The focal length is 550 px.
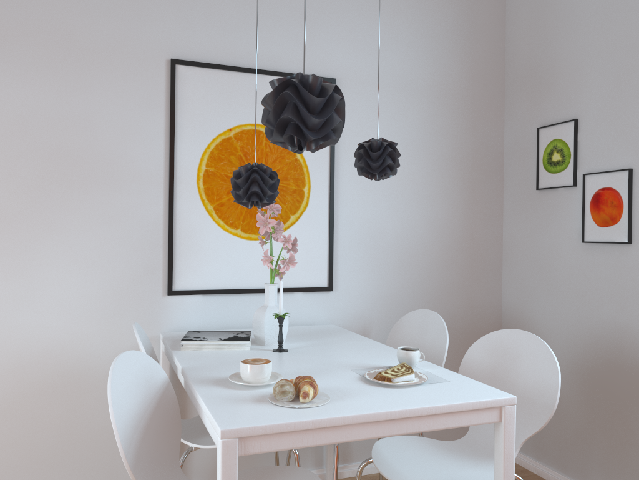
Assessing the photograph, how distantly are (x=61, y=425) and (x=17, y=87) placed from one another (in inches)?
55.7

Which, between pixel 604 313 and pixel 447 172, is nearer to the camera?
pixel 604 313

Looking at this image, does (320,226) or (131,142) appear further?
(320,226)

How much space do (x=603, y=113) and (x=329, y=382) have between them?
1828mm

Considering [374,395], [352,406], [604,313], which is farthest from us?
[604,313]

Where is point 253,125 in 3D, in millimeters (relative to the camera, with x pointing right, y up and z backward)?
(-232, 509, -2598)

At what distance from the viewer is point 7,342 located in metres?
2.25

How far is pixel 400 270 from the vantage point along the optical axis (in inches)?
114

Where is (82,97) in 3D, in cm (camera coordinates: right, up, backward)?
(-94, 58, -235)

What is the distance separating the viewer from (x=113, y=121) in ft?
7.84

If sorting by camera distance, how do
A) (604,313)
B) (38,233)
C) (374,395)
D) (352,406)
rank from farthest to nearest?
1. (604,313)
2. (38,233)
3. (374,395)
4. (352,406)

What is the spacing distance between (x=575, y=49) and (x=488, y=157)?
683 millimetres

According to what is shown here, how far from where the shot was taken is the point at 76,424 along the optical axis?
2.34m

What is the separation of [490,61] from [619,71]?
78cm

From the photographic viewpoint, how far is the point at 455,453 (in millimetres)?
1973

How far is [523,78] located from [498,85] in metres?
0.16

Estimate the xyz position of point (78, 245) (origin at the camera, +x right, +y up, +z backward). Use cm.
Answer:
(-95, -5, -234)

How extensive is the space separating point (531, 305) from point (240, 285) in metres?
1.53

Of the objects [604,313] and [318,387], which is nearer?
[318,387]

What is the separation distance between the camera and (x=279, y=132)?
1909mm

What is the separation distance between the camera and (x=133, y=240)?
242cm

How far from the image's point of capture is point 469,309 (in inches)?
120

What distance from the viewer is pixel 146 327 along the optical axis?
2442mm
